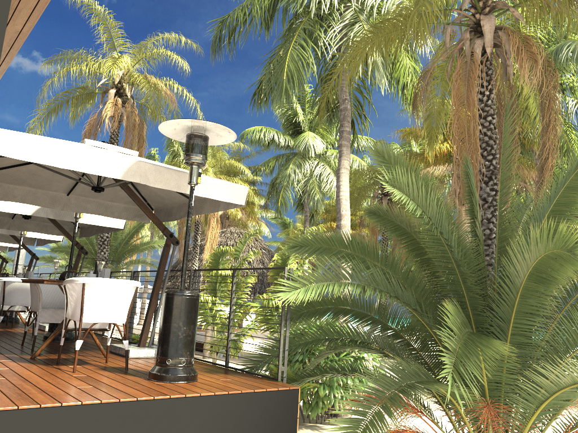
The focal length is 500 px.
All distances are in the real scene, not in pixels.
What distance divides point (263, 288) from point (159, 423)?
1925 cm

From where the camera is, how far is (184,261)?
4278 mm

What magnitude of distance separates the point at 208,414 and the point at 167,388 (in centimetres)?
36

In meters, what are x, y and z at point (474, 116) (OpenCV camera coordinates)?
(2.70, -1.31, 7.30)

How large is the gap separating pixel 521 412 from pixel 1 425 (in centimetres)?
428

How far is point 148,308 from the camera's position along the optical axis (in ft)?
18.9

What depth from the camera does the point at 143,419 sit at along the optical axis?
329cm

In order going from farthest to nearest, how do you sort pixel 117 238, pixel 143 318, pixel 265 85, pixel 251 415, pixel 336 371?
pixel 143 318 → pixel 117 238 → pixel 265 85 → pixel 336 371 → pixel 251 415

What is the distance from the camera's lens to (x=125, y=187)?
225 inches

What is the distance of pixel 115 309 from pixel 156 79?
1597 centimetres

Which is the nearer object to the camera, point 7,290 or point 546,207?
point 546,207

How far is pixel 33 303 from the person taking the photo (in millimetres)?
5586

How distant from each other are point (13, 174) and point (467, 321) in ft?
17.0

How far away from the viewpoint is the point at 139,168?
460 centimetres

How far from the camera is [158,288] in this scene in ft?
19.1

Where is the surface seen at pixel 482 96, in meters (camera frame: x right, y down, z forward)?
(3.13, -1.79, 8.09)

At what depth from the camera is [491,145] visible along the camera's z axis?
7883mm

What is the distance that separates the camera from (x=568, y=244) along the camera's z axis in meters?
3.35

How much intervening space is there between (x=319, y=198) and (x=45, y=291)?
23828 millimetres

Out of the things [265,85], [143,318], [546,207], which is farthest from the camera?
[143,318]

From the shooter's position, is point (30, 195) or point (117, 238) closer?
point (30, 195)

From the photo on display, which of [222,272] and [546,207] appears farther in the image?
[222,272]

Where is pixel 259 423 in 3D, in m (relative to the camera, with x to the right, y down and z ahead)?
(-0.23, 1.67, 3.85)
